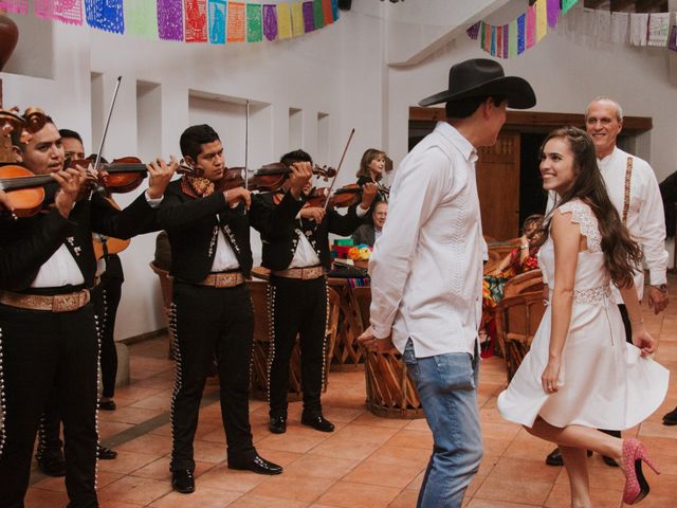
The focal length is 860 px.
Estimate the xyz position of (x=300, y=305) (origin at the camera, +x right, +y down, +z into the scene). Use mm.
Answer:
(-191, 261, 4391)

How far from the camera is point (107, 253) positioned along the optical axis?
465 centimetres

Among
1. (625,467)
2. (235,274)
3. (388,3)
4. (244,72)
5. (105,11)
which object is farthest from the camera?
(388,3)

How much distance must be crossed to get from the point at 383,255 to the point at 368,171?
4.45 m

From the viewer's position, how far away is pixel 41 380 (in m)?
2.85

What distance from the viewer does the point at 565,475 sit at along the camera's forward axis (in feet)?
12.2

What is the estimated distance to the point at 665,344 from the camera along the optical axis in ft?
22.6

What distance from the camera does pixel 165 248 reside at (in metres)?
5.84

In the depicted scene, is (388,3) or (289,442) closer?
(289,442)

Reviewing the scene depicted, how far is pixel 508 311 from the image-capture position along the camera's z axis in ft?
15.1

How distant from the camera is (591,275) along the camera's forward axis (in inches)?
116

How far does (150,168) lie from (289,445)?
1647mm

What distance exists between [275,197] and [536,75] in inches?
315

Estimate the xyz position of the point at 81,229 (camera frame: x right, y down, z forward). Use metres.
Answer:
(-0.90, -0.09, 3.02)

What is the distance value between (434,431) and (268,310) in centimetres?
248

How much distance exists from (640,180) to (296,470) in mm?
1955

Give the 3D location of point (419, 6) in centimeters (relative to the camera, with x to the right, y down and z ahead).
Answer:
(93, -283, 989)

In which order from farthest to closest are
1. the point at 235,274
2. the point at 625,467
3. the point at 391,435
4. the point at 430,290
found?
the point at 391,435
the point at 235,274
the point at 625,467
the point at 430,290

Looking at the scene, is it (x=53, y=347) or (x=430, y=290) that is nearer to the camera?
(x=430, y=290)

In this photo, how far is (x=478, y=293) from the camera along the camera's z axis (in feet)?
7.95

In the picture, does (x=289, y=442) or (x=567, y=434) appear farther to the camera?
(x=289, y=442)

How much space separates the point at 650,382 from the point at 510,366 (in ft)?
5.62

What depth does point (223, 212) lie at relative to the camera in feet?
11.7
